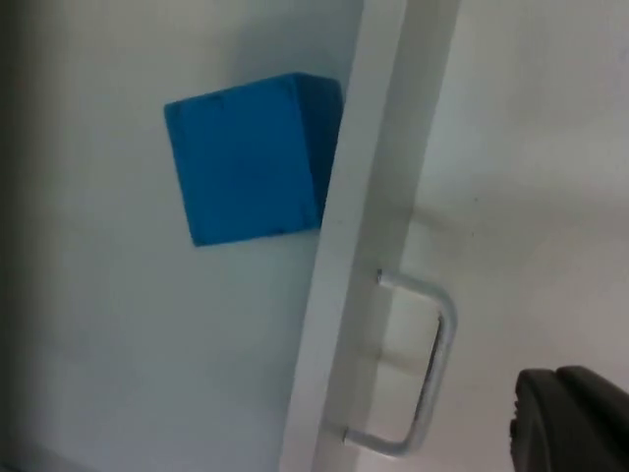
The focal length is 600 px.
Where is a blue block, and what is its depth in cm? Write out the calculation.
Pixel: (251, 158)
Opposite edges: (248, 84), (281, 234)
Size in the image = √((281 − 248)² + (234 − 84)²) = 154 px
Physical size ≈ 4.9 cm
Depth = focal length × physical size / size in the image = 600 × 4.9 / 154 = 19.1 cm
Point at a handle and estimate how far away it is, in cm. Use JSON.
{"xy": [431, 371], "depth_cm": 24.3}
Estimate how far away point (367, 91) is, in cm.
16.4
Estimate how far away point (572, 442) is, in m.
0.089
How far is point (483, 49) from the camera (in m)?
0.215
